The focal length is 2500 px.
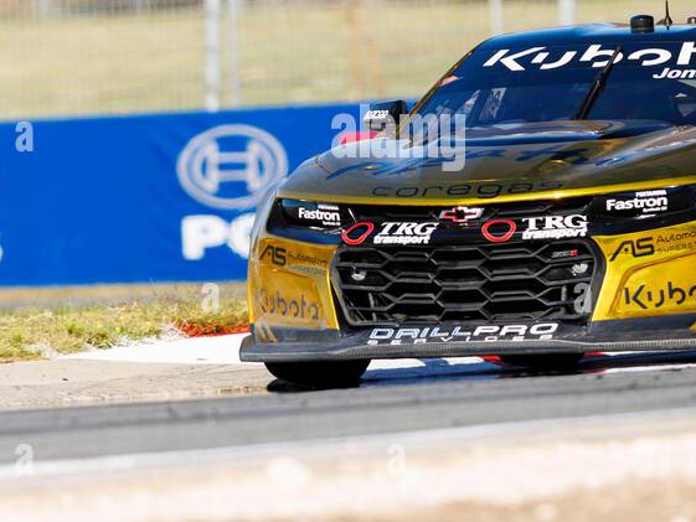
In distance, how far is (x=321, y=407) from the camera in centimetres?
900

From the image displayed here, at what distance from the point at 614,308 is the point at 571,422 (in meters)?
1.97

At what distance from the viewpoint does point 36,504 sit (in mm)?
7106

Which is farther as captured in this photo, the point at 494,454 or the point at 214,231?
the point at 214,231

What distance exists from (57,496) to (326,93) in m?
18.3

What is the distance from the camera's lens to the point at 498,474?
24.1 ft

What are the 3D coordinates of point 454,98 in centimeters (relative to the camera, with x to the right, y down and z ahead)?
(49, -74, 1141)

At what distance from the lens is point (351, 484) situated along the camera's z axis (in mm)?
7243

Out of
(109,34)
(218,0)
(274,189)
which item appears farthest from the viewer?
(109,34)

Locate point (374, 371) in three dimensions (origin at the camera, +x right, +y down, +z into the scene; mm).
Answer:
(125, 529, 12002)

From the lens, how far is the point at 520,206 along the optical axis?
989 centimetres

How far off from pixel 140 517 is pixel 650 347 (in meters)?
3.26

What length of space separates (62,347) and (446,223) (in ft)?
13.2

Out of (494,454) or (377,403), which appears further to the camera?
(377,403)

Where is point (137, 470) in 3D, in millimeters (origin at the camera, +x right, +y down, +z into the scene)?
(-616, 612, 7341)

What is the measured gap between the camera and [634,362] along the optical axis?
11016mm

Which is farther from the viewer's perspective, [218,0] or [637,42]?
[218,0]

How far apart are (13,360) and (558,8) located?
901 cm

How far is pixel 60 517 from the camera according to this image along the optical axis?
7078mm

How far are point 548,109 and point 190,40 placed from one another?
13.4 m

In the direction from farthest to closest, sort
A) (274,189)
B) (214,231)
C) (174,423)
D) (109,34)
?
(109,34)
(214,231)
(274,189)
(174,423)

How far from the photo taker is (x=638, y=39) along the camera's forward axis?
37.6ft

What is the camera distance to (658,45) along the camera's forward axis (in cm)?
1137
